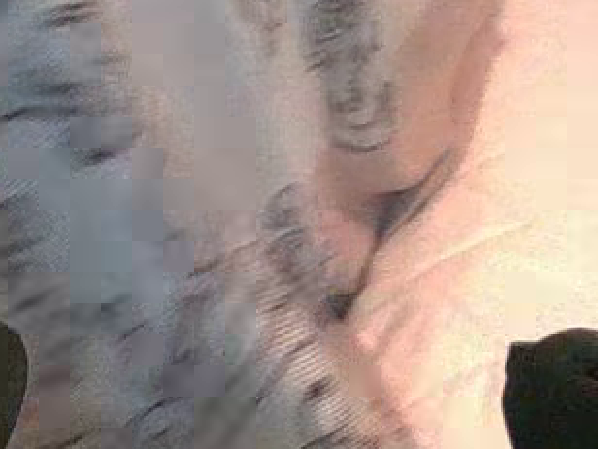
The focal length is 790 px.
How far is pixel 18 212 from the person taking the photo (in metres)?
0.196

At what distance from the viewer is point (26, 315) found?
19.8 centimetres

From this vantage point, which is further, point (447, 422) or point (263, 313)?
point (447, 422)

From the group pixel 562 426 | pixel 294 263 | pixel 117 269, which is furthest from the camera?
pixel 294 263

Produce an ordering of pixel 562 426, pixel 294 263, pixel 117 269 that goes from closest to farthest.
1. pixel 562 426
2. pixel 117 269
3. pixel 294 263

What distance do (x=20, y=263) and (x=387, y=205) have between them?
356 millimetres

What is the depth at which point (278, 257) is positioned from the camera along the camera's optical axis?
34.3cm

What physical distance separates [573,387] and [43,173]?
0.149 metres

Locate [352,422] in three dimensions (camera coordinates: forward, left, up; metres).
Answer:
(0.262, -0.018, -0.066)

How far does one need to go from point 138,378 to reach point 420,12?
509 mm

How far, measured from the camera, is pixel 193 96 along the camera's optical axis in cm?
28.5

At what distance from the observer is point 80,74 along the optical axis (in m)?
0.208

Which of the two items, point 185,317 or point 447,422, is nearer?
point 185,317

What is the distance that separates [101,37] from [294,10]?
0.580 ft

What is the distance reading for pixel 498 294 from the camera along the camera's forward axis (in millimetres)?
478

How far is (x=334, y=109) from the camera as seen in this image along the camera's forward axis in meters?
0.431

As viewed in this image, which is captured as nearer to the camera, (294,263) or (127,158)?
(127,158)

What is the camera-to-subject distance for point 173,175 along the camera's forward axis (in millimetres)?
221

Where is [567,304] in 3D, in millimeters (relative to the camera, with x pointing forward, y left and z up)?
(474, -153, -47)

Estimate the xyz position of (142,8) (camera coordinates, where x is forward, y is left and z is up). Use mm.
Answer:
(257, 50, 69)

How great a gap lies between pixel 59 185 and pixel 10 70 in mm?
31

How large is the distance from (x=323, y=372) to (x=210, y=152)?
0.308ft

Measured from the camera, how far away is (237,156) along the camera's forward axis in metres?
0.313
